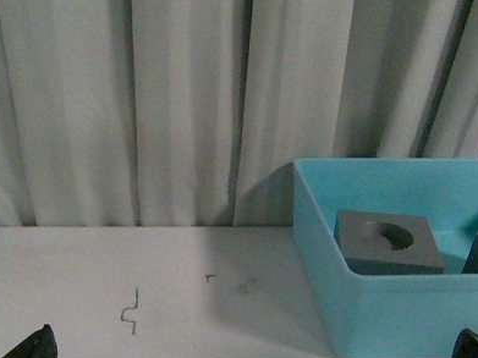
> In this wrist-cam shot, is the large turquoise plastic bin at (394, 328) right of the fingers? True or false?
true
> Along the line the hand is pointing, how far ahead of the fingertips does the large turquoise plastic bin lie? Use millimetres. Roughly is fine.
240 mm
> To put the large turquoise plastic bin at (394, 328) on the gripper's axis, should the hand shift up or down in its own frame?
down
